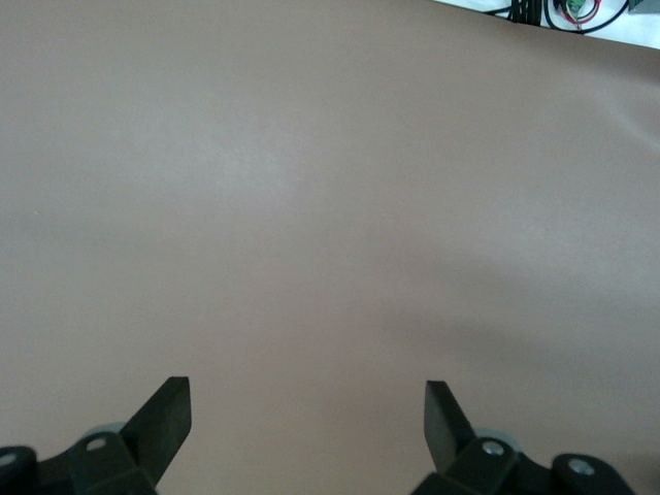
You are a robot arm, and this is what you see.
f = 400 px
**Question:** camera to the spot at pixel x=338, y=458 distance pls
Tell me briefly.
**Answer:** The spot at pixel x=338, y=458 sits about 24.5 inches away.

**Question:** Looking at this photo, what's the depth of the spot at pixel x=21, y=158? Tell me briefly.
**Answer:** About 23.5 inches from the camera.

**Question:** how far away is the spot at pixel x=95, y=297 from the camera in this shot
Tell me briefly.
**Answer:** 24.1 inches, roughly.

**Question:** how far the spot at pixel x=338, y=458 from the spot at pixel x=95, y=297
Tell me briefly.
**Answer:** Around 17.8 inches, point to point.

